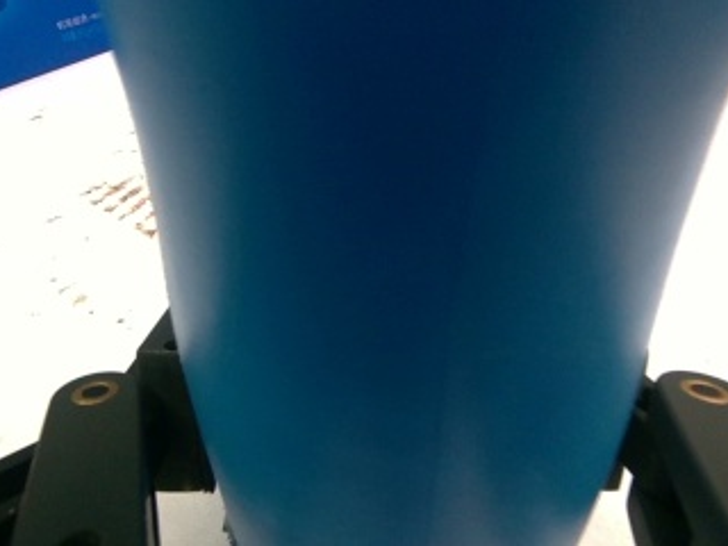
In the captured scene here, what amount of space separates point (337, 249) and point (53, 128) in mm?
321

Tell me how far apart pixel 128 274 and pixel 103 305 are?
0.68 inches

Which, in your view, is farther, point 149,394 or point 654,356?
point 654,356

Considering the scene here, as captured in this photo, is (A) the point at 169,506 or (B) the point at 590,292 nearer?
(B) the point at 590,292

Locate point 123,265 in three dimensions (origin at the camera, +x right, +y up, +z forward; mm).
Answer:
(-96, 3, 190)

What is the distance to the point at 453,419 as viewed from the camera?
0.172 feet

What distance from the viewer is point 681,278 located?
181 mm

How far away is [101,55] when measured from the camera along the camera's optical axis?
0.389 meters

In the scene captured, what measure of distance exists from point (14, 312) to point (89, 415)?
14.0 cm

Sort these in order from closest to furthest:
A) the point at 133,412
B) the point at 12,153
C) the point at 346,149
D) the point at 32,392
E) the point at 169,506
the point at 346,149
the point at 133,412
the point at 169,506
the point at 32,392
the point at 12,153

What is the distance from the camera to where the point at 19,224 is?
213 millimetres

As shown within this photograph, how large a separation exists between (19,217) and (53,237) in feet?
0.095

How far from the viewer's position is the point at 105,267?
0.620ft

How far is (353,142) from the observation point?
3.8 cm

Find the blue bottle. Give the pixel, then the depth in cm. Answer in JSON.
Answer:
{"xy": [410, 262], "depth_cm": 4.3}

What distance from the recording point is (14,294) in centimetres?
17.8

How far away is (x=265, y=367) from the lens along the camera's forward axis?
5.3cm

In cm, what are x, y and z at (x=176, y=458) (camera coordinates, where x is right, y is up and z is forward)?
(-3.1, -3.0, 7.8)
